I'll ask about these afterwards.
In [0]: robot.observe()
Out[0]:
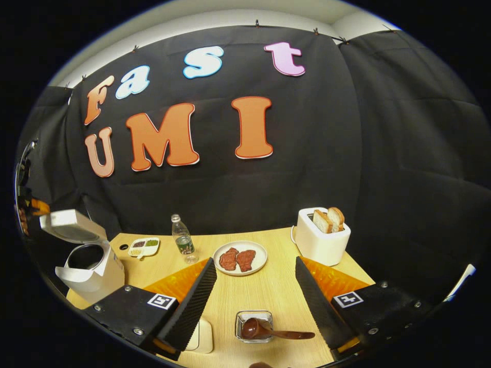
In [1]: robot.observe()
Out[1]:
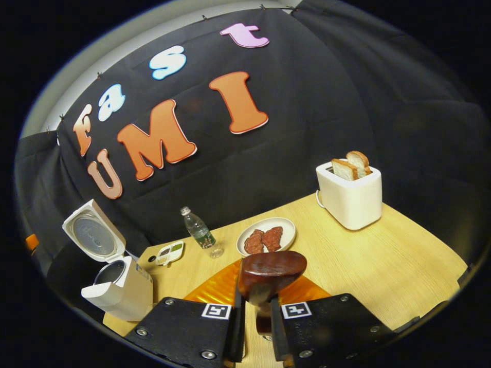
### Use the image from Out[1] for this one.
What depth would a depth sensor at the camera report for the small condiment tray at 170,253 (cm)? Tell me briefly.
61.1 centimetres.

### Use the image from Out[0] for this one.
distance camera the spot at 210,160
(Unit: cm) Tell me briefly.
The spot at 210,160 sits about 66.2 centimetres away.

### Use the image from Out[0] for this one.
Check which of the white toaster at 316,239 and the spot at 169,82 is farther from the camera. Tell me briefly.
The more distant is the spot at 169,82.

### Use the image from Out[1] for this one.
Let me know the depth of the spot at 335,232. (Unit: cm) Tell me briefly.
Close to 37.2 centimetres.

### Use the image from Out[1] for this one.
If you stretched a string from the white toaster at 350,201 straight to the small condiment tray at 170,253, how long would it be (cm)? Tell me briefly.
Roughly 70.2 centimetres in a straight line.

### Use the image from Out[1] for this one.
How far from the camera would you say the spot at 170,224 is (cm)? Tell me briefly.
It's about 75.2 centimetres away.

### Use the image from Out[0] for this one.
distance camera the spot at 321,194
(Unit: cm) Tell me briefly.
About 71.9 centimetres.

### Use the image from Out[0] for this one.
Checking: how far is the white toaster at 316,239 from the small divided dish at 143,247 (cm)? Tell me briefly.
70.7 centimetres or so.

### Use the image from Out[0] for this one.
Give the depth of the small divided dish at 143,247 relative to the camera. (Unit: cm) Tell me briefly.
The camera is 59.7 centimetres from the small divided dish at 143,247.

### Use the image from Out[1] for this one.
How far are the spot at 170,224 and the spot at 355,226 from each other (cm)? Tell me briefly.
I'd say 78.1 centimetres.

